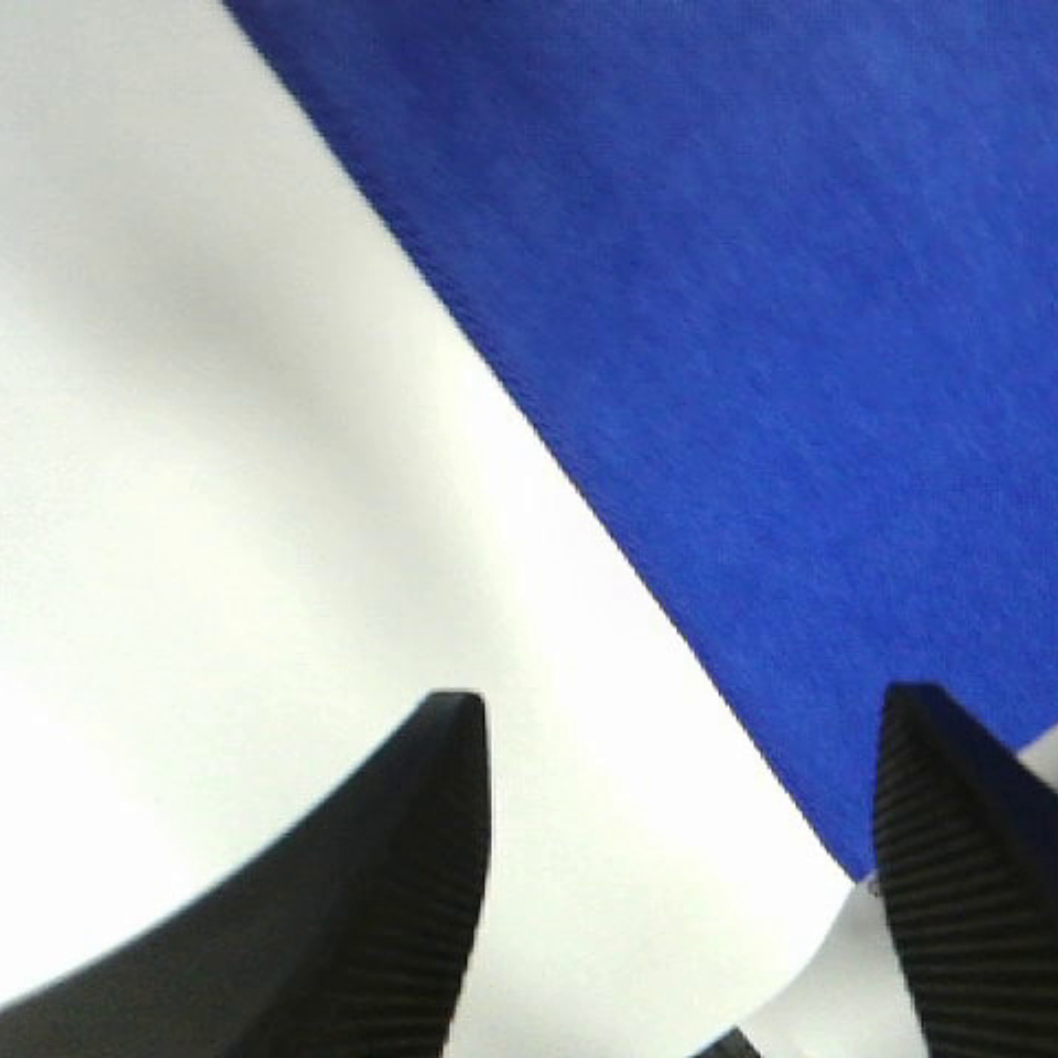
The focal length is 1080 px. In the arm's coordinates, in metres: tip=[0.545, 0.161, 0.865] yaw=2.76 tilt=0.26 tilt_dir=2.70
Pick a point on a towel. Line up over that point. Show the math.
Towel: at (924, 331)
Going straight down, the gripper lands at: (519, 408)
Offset right in the picture ≈ 0.096 m
Offset up in the picture ≈ 0.014 m
Picture right, in the arm's axes = (cos(yaw), sin(yaw)) = (cos(2.76), sin(2.76)) = (-0.928, 0.372)
Picture up, in the arm's axes = (-sin(yaw), cos(yaw)) = (-0.372, -0.928)
Move = offset right × picture right + offset up × picture up = 0.096 × (-0.928, 0.372) + 0.014 × (-0.372, -0.928) = (-0.094, 0.023) m
New position = tip + move = (0.545, 0.161) + (-0.094, 0.023) = (0.451, 0.184) m
Distance to move = √((-0.094)² + 0.023²) = 0.097 m
Lined up already (within 0.02 m)? 0.097 ≥ 0.02, so no
